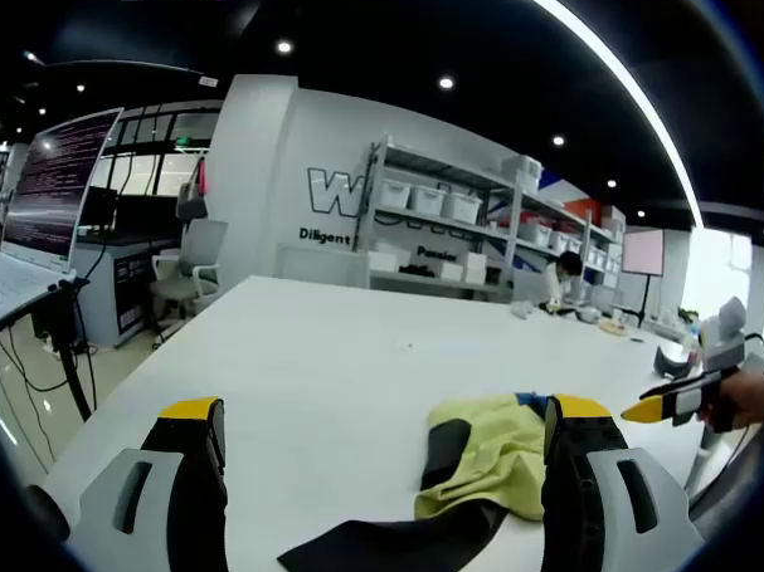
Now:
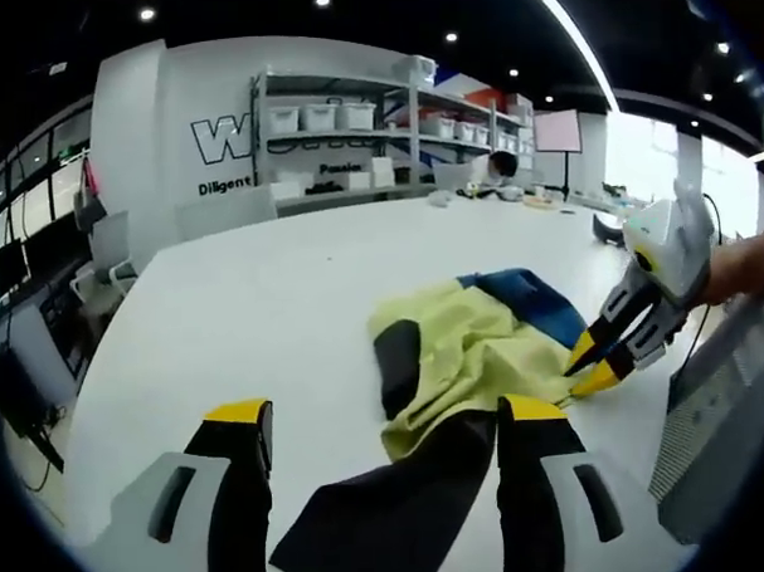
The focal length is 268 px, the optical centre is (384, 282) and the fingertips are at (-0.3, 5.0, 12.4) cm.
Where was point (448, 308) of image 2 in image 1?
[499, 419]
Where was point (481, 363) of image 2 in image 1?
[510, 468]
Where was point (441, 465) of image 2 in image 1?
[450, 533]
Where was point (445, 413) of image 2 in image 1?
[469, 496]
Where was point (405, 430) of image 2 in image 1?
[436, 499]
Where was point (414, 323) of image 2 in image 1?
[468, 424]
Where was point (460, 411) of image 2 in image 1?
[480, 498]
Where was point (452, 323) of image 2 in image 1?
[498, 432]
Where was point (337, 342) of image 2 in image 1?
[396, 422]
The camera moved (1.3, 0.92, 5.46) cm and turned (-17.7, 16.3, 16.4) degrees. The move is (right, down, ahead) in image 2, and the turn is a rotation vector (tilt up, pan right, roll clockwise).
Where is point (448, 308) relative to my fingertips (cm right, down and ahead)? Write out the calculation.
Same point in image 1: (499, 419)
Lens distortion: too large to triangulate
Estimated depth ≈ 26.1 cm
Right of the camera ≈ 6.4 cm
Down from the camera ≈ 2.6 cm
Offset = (right, down, depth) − fingertips = (6.4, 2.6, 26.1) − (-0.3, 5.0, 12.4) = (6.7, -2.4, 13.7) cm
Between the fingers? no
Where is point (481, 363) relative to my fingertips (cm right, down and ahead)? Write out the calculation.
Same point in image 1: (510, 468)
Lens distortion: too large to triangulate
Estimated depth ≈ 18.3 cm
Right of the camera ≈ 7.2 cm
Down from the camera ≈ 6.1 cm
Offset = (right, down, depth) − fingertips = (7.2, 6.1, 18.3) − (-0.3, 5.0, 12.4) = (7.5, 1.1, 5.9) cm
Between the fingers? no
